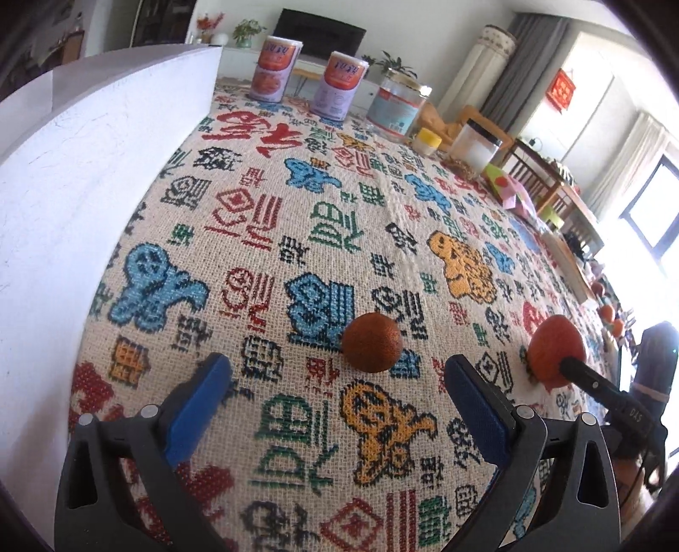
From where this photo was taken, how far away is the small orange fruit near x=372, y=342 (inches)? 4.8 in
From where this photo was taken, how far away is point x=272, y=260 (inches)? 6.5 in
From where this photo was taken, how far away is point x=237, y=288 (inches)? 5.6 in
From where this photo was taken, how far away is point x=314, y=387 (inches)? 4.9 in
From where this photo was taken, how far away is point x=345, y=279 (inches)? 7.0 in
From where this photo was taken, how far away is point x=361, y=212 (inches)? 9.2 in
